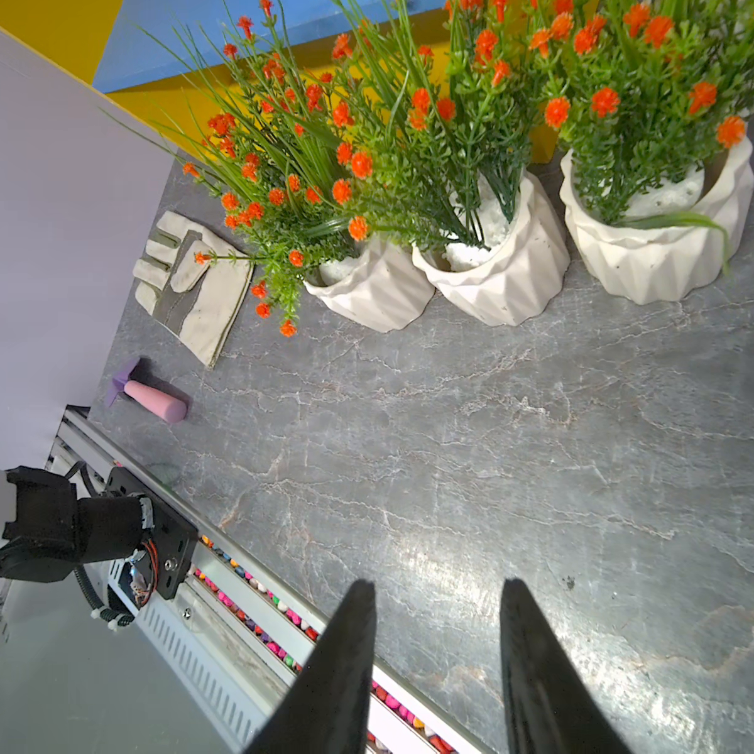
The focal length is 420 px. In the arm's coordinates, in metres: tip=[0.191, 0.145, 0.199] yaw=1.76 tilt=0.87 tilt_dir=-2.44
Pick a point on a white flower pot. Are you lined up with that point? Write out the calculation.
White flower pot: at (381, 296)
Going straight down, the gripper lands at: (591, 536)
Gap right in the picture: about -0.124 m
Gap up in the picture: about 0.151 m
Picture right, in the arm's axes = (cos(yaw), sin(yaw)) = (cos(1.76), sin(1.76)) = (-0.188, 0.982)
Picture up, in the arm's axes = (-sin(yaw), cos(yaw)) = (-0.982, -0.188)
Move = gap right * picture right + gap up * picture up = -0.124 * (-0.188, 0.982) + 0.151 * (-0.982, -0.188) = (-0.125, -0.150) m
Target = tip + move = (0.191, 0.145) + (-0.125, -0.150) = (0.066, -0.005) m
Length of the move = sqrt((-0.125)^2 + (-0.150)^2) = 0.195 m
Lined up (within 0.02 m)? 0.195 >= 0.02, so no
